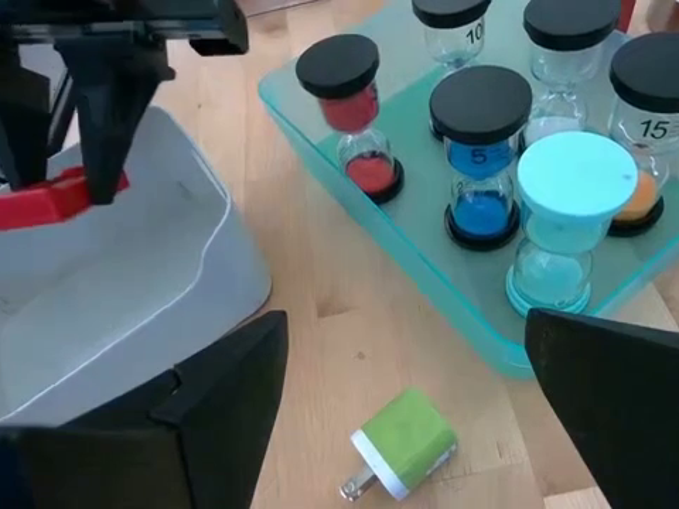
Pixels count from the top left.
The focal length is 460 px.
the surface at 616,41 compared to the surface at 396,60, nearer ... surface at 616,41
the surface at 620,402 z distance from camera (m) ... 0.07
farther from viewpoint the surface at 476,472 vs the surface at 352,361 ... surface at 352,361
